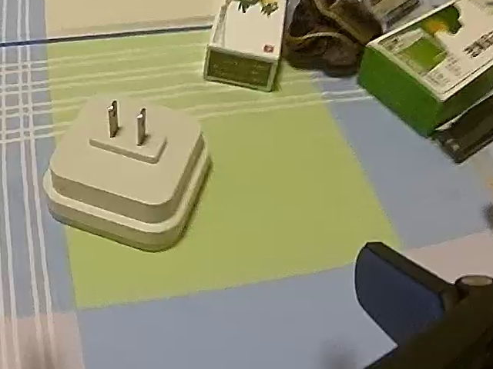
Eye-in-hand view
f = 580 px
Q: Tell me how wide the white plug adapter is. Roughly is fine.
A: 0.06 m, roughly.
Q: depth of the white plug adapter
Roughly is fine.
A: Depth: 0.24 m.
